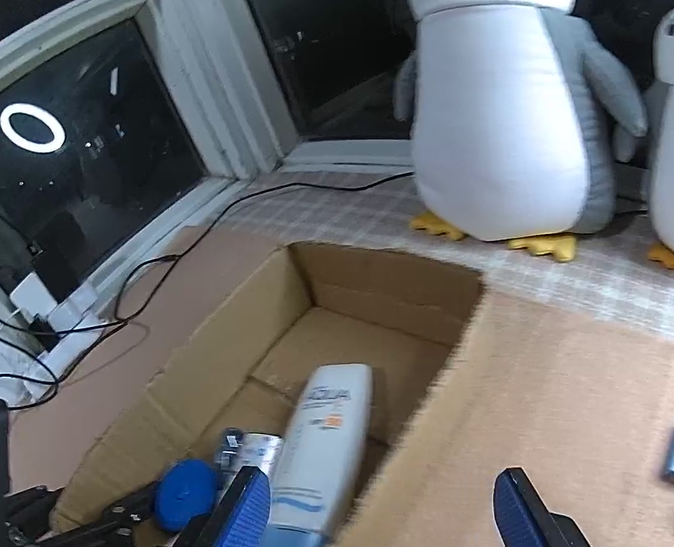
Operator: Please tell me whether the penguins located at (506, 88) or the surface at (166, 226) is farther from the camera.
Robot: The more distant is the surface at (166, 226).
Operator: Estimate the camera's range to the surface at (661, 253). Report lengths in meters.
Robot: Approximately 0.267 meters.
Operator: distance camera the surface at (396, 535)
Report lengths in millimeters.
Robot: That's 185 millimeters.
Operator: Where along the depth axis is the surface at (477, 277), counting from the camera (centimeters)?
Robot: Around 22.2 centimeters.
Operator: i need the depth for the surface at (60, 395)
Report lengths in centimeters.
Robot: 39.6 centimeters from the camera.
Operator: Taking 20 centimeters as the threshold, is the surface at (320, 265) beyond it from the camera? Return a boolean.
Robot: true
